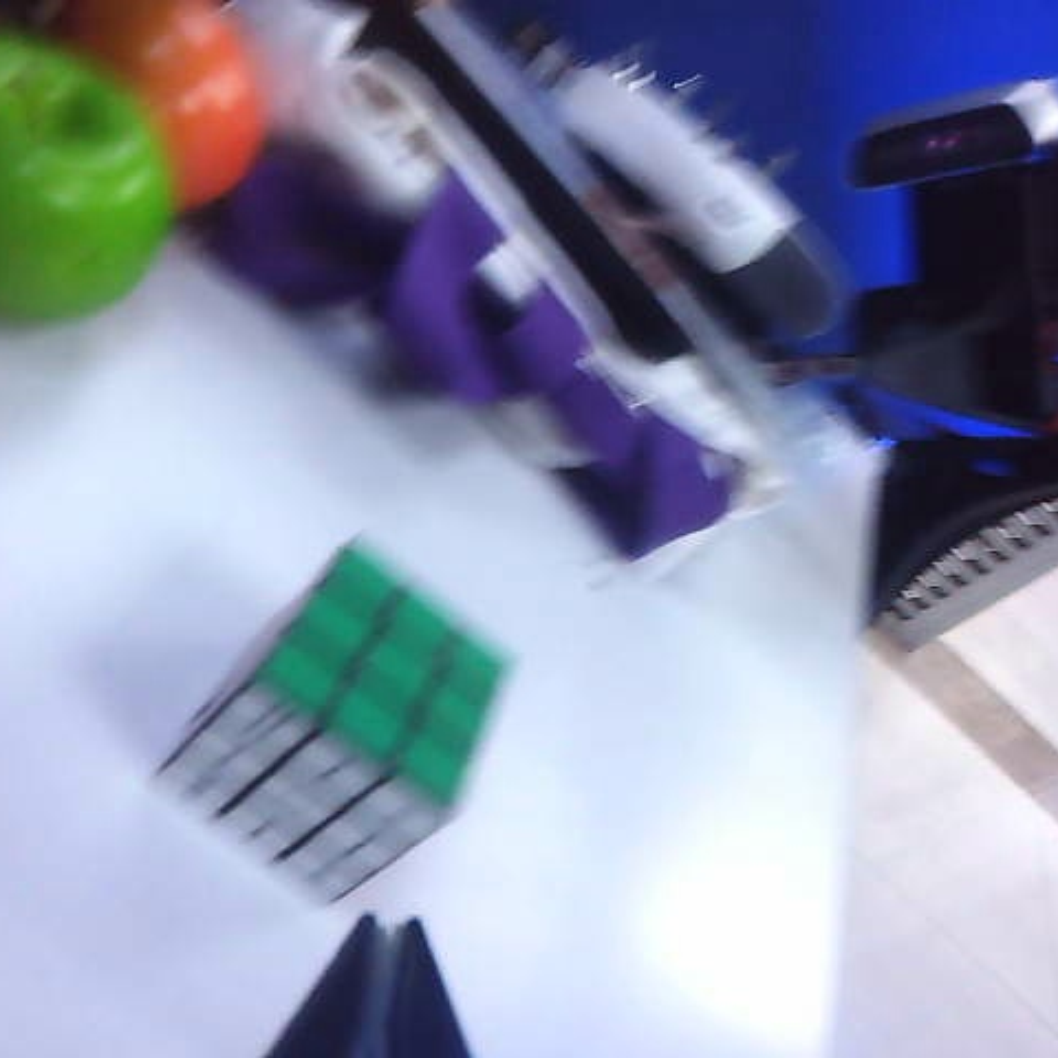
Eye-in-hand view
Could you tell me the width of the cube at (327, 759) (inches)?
Roughly 2.2 in.

